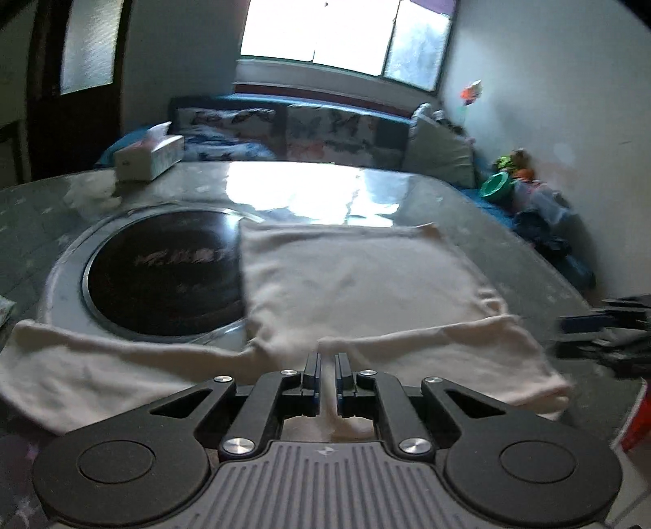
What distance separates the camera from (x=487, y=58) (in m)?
1.871

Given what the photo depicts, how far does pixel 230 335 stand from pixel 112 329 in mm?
104

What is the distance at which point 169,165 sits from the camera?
470 millimetres

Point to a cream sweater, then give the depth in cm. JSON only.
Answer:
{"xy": [358, 277], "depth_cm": 30.5}

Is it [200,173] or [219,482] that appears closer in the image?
[219,482]

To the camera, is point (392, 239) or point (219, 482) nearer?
point (219, 482)

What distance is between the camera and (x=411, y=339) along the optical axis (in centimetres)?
23.5

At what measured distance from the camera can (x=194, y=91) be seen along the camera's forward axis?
1.520 m

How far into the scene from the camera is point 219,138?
1.488 metres

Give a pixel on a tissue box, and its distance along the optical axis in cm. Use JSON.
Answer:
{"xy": [149, 157], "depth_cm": 40.0}

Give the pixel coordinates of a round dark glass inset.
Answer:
(163, 273)

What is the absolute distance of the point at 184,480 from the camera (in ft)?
0.148

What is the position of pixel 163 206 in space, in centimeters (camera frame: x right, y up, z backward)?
(-23.1, 11.1, -36.9)

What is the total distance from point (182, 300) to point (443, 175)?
2.217m

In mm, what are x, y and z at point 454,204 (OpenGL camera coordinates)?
(273, 175, -595)

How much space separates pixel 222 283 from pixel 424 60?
335.6 centimetres

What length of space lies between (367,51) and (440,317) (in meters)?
3.009

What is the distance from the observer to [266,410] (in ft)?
0.250

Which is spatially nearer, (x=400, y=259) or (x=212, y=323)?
(x=212, y=323)

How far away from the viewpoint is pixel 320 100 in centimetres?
208.1
